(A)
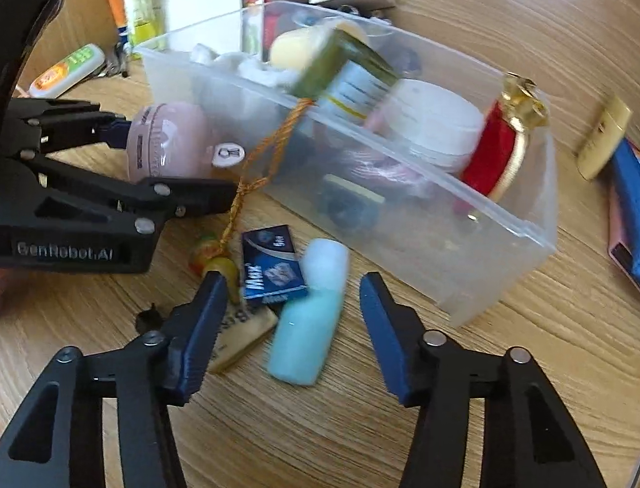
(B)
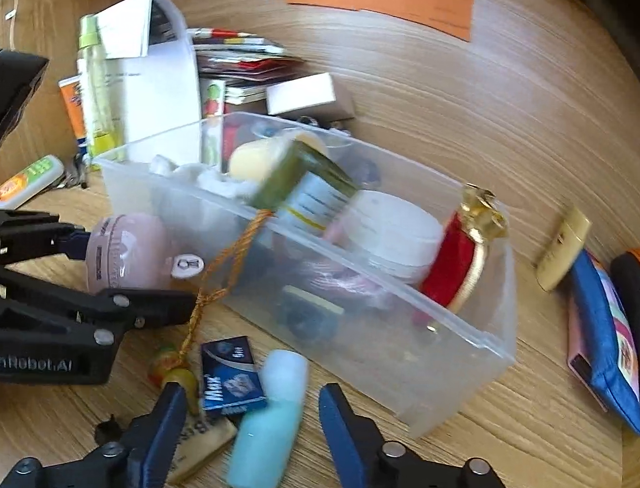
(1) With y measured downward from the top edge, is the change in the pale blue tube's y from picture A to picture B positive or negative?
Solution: Positive
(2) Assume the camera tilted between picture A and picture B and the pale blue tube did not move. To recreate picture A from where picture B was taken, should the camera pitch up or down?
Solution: Down
